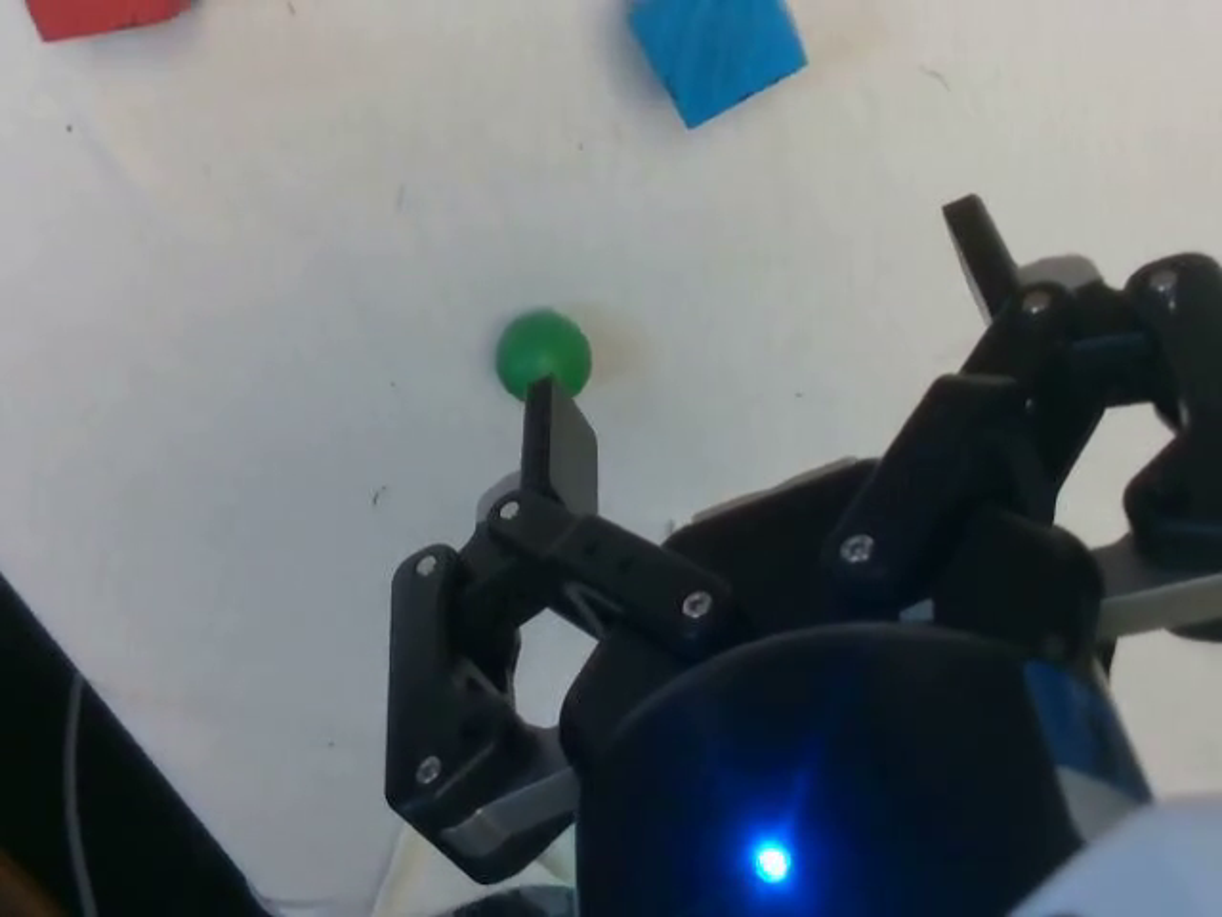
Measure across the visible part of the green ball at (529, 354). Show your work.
True size: about 4.4 cm
Edge pixels: (494, 357), (591, 349)
Size in pixels = sqrt((591 - 494)^2 + (357 - 349)^2) = 97 px
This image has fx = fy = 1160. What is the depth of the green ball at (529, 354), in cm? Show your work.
Depth = focal length * true size / size in pixels = 1160 * 4.4 / 97 = 52.6 cm
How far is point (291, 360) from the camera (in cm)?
56.2
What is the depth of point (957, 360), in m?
0.555
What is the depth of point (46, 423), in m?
0.588
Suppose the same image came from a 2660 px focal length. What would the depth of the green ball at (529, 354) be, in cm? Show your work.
Depth = focal length * true size / size in pixels = 2660 * 4.4 / 97 = 120.7 cm
